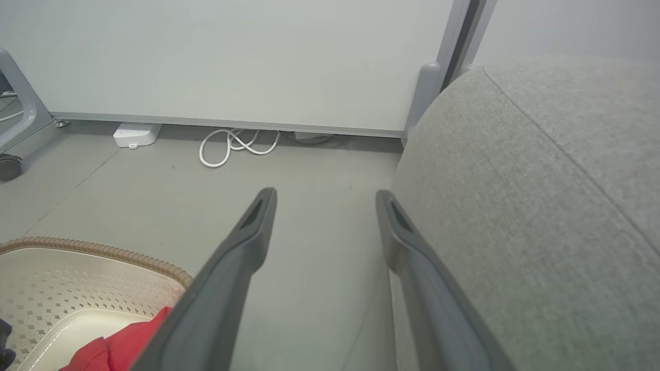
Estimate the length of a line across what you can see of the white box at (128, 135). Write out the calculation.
Physical span ≈ 10.5 cm
Edges: (113, 135), (156, 136)
Apparent span = √((156 - 113)² + (136 - 135)²) = 43 px
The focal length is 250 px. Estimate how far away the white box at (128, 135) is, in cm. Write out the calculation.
Depth = focal length × physical span / apparent span = 250 × 10.5 / 43 = 61.0 cm
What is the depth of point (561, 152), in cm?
12.2
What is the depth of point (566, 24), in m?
0.432
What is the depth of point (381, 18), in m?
0.453
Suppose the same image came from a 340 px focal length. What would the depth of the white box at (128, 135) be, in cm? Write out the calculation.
Depth = focal length × physical span / apparent span = 340 × 10.5 / 43 = 83.0 cm
